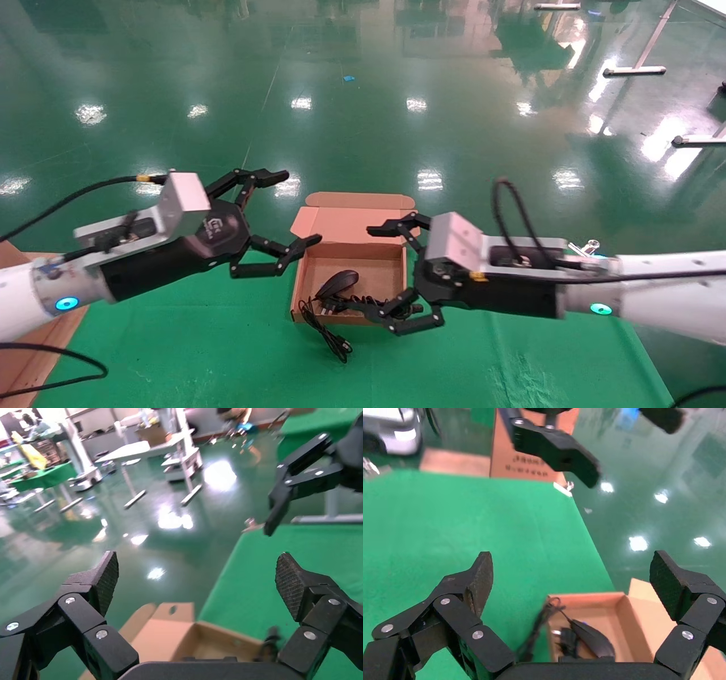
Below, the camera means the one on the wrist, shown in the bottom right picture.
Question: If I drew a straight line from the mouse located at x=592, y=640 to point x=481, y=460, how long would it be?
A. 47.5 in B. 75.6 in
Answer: B

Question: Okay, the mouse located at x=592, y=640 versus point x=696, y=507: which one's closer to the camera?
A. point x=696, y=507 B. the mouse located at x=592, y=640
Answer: B

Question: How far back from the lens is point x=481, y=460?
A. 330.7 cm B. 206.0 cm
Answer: B

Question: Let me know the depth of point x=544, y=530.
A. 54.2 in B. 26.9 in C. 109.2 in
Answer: B

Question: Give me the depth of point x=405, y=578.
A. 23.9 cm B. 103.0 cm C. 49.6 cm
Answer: C

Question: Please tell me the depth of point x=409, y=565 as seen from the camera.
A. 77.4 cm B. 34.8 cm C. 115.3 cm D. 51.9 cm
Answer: D

